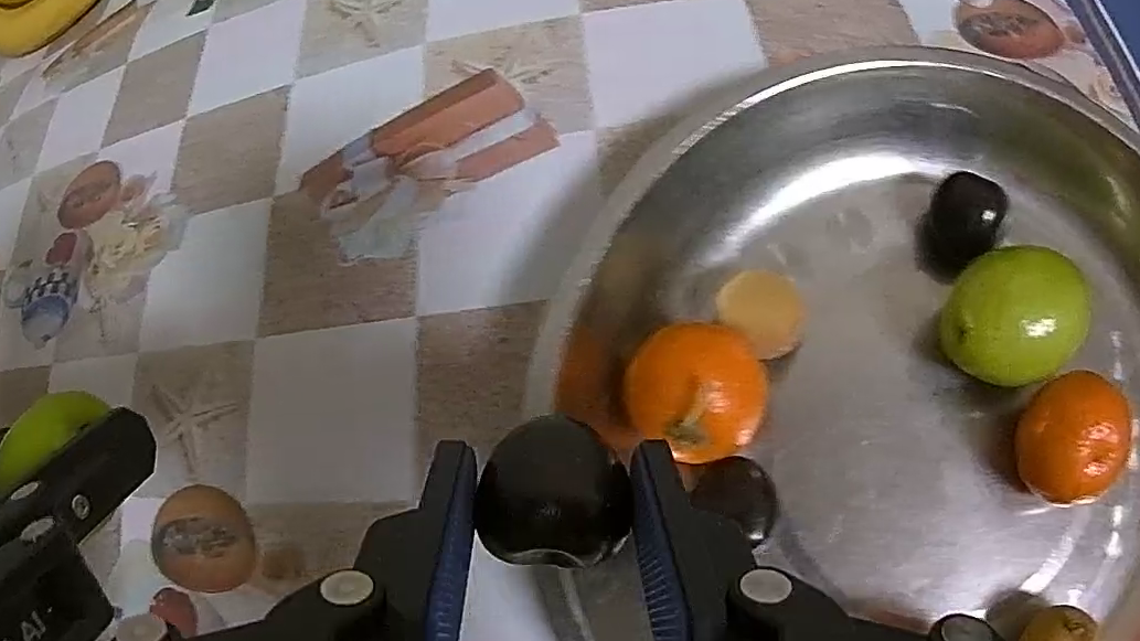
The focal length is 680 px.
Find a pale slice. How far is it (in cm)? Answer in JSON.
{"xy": [759, 302], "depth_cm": 17.9}
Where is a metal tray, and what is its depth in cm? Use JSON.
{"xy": [907, 512], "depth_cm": 16.4}
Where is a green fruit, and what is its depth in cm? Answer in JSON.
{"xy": [1018, 308], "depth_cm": 14.5}
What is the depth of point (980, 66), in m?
0.18
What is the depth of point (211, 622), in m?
0.20
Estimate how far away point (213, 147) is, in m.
0.28
